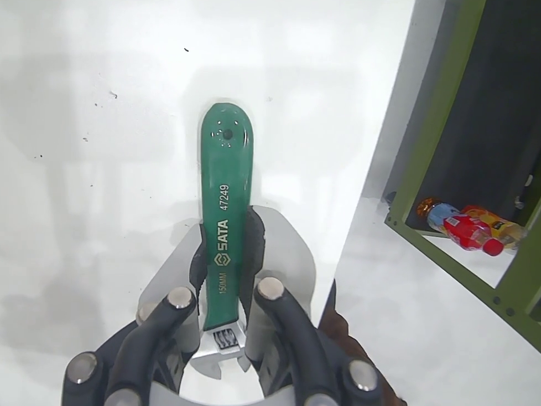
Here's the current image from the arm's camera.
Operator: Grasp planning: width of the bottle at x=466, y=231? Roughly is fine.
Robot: 6 centimetres
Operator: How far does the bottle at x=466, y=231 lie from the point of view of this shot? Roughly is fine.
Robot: 51 centimetres
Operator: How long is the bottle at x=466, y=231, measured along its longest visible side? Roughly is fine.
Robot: 20 centimetres
